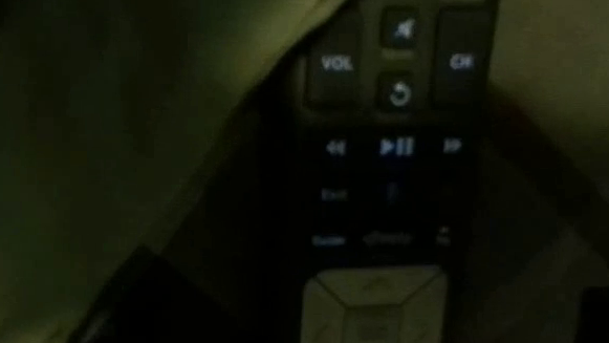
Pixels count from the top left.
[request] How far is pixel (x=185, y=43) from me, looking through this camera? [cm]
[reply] About 11.6 cm
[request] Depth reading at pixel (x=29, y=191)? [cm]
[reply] About 11.7 cm
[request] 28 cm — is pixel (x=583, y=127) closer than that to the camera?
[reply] Yes
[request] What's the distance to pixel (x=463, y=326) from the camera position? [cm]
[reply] About 18.4 cm
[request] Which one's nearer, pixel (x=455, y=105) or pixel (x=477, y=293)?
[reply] Pixel (x=455, y=105)
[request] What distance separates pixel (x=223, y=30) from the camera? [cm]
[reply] About 11.8 cm
